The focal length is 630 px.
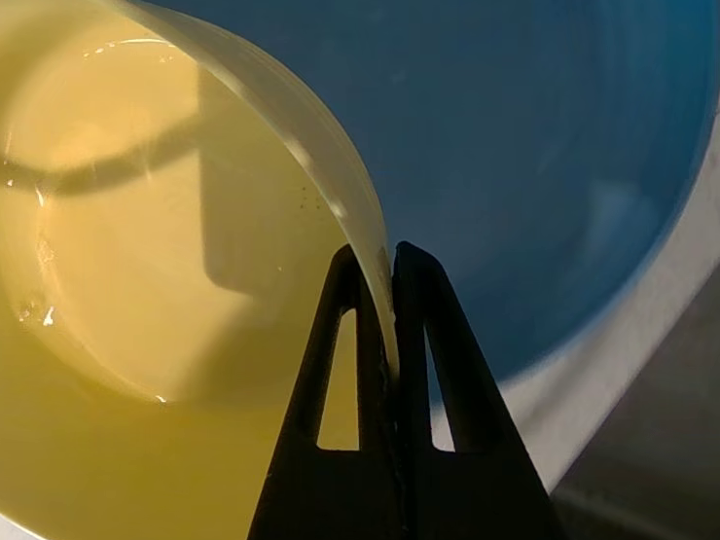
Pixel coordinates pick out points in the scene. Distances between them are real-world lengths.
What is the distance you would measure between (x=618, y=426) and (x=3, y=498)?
47.1 cm

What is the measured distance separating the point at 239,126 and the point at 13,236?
65 millimetres

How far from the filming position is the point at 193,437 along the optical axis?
15.7 centimetres

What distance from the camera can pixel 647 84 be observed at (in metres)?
0.190

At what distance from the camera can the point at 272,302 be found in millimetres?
154

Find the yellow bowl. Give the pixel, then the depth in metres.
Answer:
(34, 271), 0.155 metres

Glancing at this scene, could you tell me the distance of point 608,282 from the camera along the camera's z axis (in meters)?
0.201

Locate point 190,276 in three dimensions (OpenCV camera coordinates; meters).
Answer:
(-0.043, 0.002, 0.155)

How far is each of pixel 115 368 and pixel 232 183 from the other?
0.198 feet

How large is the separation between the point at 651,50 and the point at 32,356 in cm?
19.0

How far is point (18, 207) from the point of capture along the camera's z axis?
150 millimetres

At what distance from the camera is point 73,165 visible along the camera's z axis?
148 mm

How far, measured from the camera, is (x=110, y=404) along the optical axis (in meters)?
0.158

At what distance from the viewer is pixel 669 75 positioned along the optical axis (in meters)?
0.188

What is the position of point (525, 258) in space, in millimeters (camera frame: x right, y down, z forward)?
(51, -3, 203)

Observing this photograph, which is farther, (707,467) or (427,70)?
(707,467)

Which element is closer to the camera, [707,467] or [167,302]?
[167,302]
